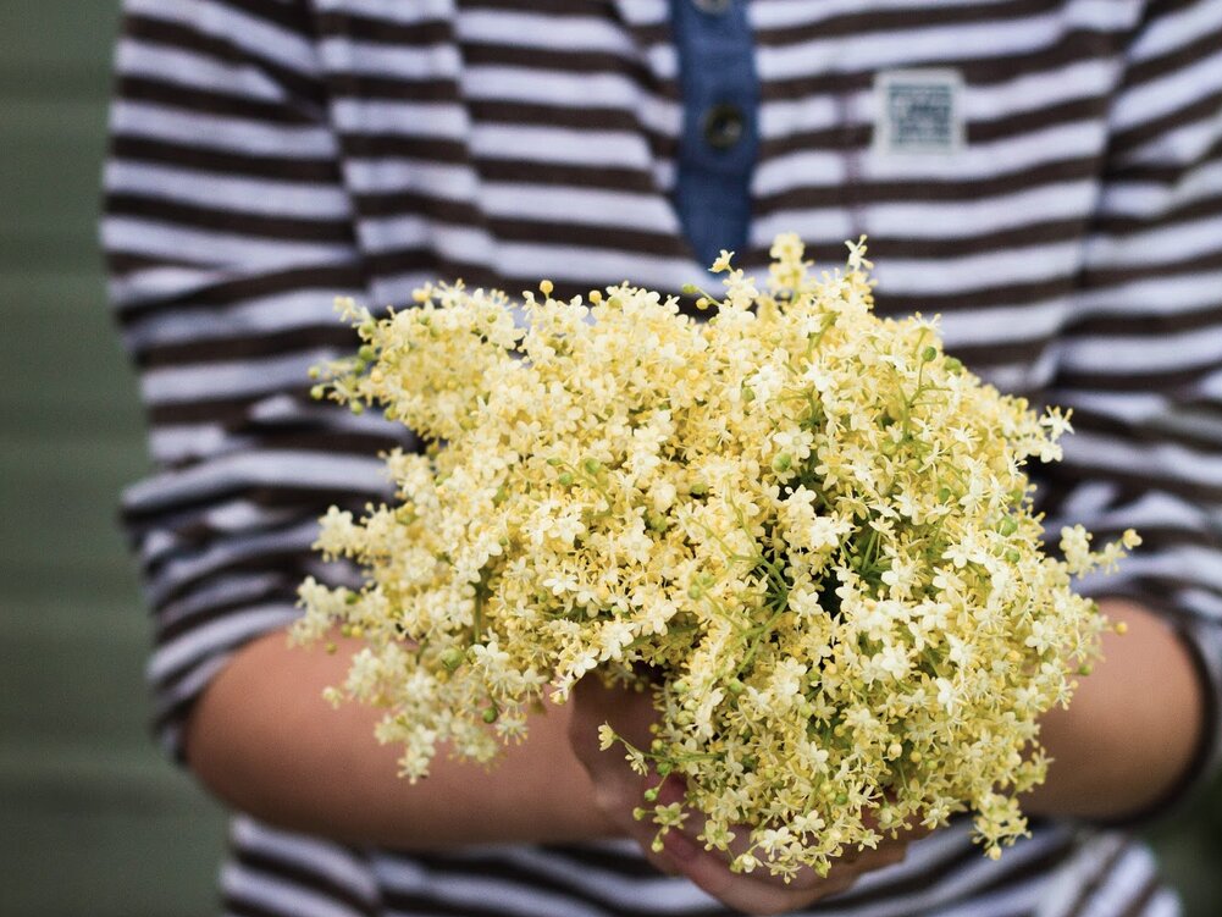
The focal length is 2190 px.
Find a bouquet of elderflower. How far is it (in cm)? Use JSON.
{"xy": [713, 552], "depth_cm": 56.1}
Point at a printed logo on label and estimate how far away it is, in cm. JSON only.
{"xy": [918, 111], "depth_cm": 80.9}
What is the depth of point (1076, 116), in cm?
81.5
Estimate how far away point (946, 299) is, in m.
0.810
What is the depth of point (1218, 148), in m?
0.855
